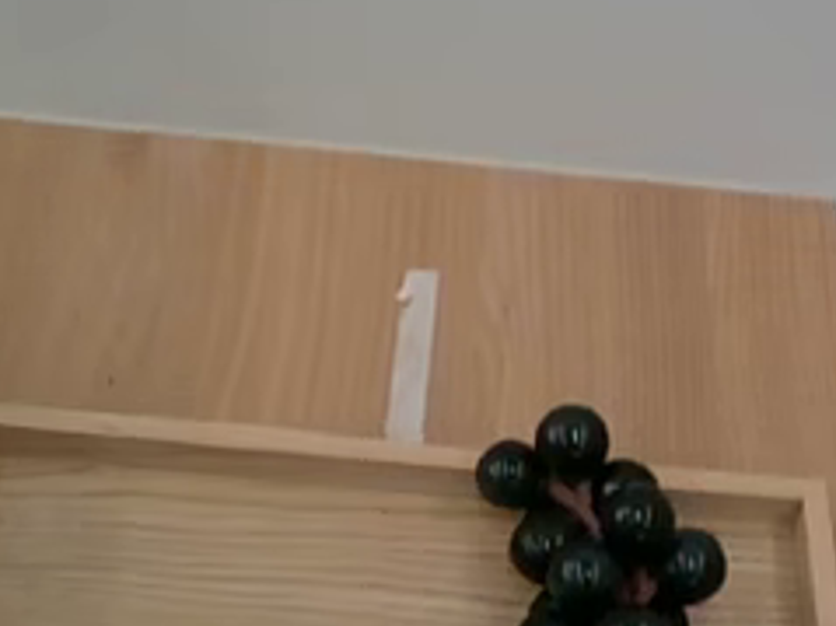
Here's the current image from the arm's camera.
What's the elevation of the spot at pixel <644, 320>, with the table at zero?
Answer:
0 mm
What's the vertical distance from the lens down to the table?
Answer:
355 mm
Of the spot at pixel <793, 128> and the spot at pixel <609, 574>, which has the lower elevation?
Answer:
The spot at pixel <793, 128>
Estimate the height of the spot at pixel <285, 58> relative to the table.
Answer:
39 mm
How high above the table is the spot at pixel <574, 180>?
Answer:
0 mm
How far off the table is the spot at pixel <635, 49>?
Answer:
59 mm
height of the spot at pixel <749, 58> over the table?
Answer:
59 mm
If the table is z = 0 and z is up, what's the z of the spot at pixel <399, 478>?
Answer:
15 mm
